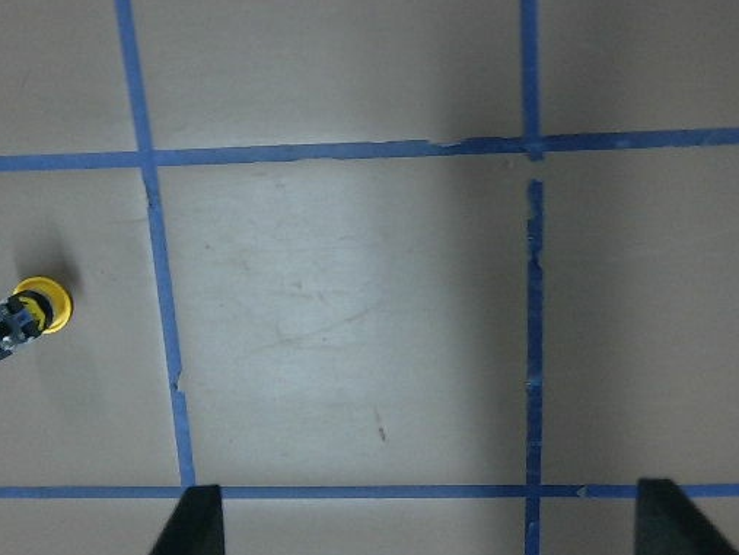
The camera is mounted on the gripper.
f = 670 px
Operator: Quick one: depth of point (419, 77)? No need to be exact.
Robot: 0.37 meters.
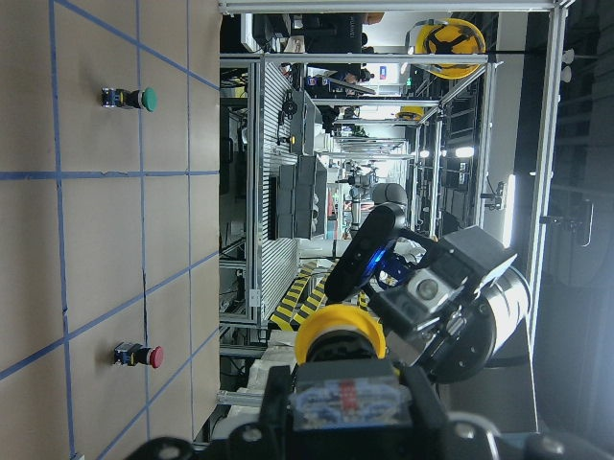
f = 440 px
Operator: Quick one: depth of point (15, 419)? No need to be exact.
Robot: 0.56 meters.
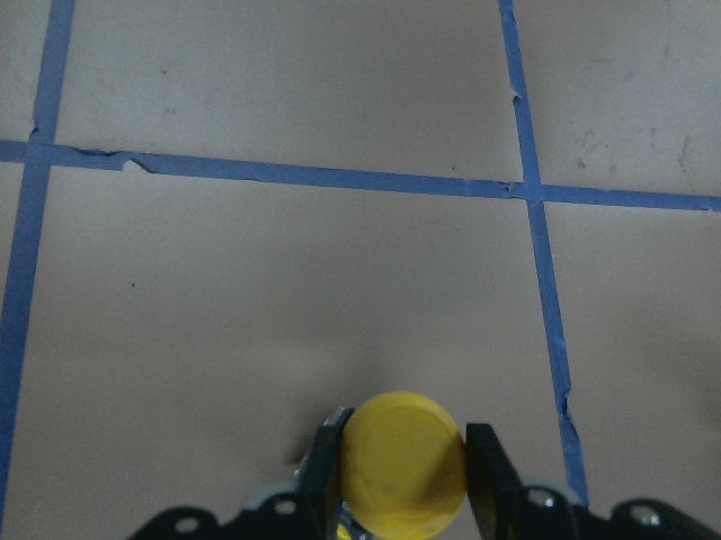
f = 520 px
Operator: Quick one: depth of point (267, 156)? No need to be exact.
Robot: 0.25 meters.
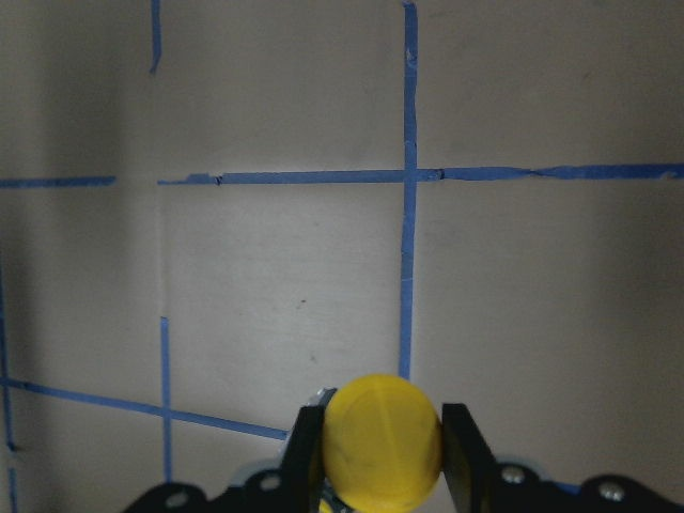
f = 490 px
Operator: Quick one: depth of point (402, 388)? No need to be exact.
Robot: 0.15 meters.
